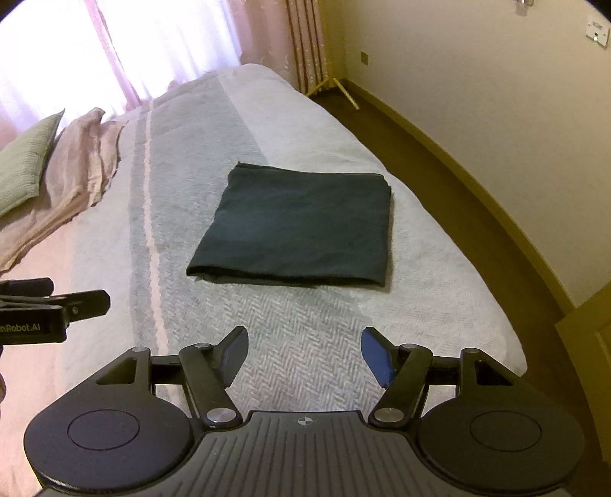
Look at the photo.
Identify the one closer to the camera: pixel [498, 185] or pixel [320, 41].
Options: pixel [320, 41] | pixel [498, 185]
pixel [498, 185]
Depth estimate for pixel [84, 244], please.
Options: 131.8 centimeters | 90.3 centimeters | 42.4 centimeters | 61.9 centimeters
61.9 centimeters
In this photo, does pixel [335, 405] lie less than 59 centimeters from the point the shot was taken from?
Options: Yes | No
Yes
What distance is pixel [500, 223] from the camera at?
Options: 121.2 centimeters | 30.9 centimeters | 15.6 centimeters | 61.2 centimeters
121.2 centimeters
Determine whether pixel [193, 326] is positioned at a distance of less than 22 centimeters from the camera.
Options: Yes | No
No
For this image, determine the depth of pixel [132, 322].
Options: 208.2 centimeters | 21.4 centimeters | 97.5 centimeters | 45.7 centimeters
45.7 centimeters
Find the real distance, not the image one, between pixel [500, 223] and pixel [84, 244].
Options: 36.7 centimeters | 173.9 centimeters | 61.7 centimeters | 103.6 centimeters
173.9 centimeters
